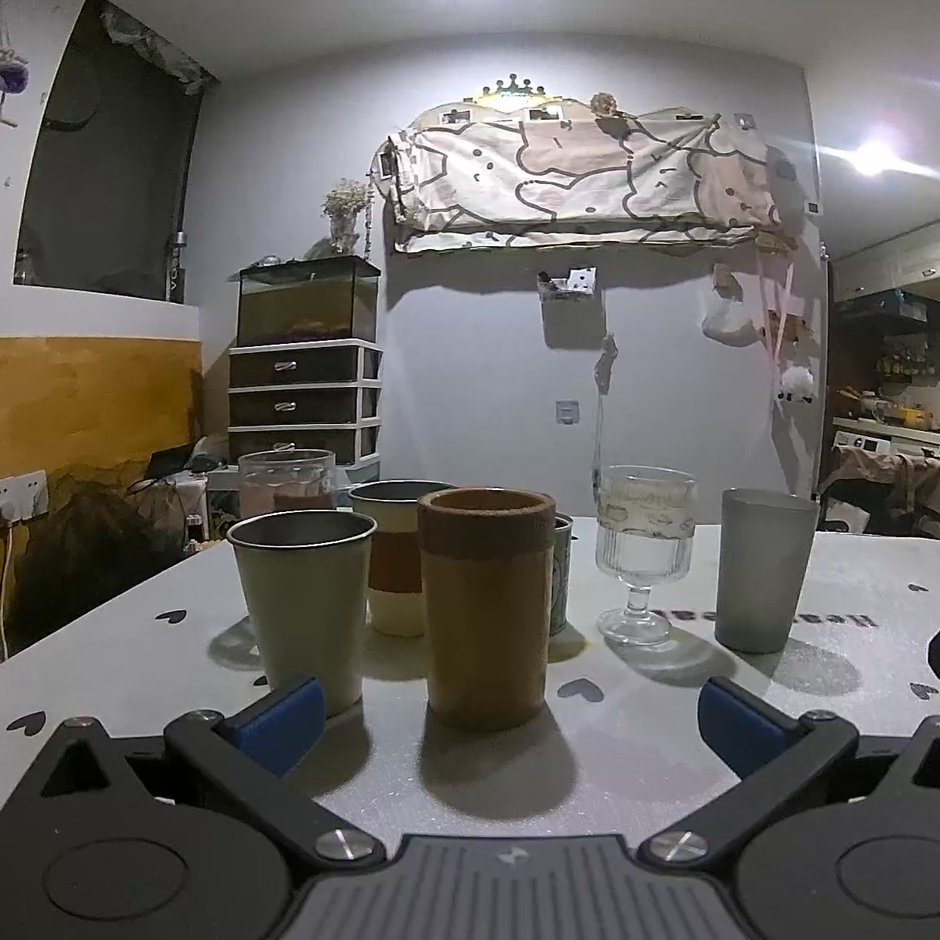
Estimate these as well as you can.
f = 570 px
Q1. Is the left half of the image free of the grey tumbler at 767,534?
A1. yes

Q2. Swinging the camera to the left, is the grey tumbler at 767,534 lost from view earlier or later than the middle of the current shot?
A2. earlier

